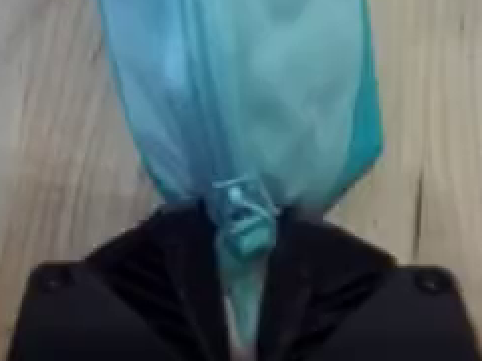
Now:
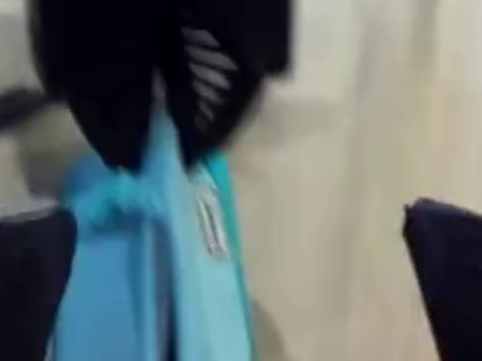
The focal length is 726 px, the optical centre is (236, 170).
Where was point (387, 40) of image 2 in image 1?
out of view
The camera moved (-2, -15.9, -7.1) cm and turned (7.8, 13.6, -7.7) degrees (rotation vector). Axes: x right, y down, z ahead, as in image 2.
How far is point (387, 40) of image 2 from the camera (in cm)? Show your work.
Same point in image 1: out of view, so can't triangulate
Depth by eye ≈ 42.6 cm
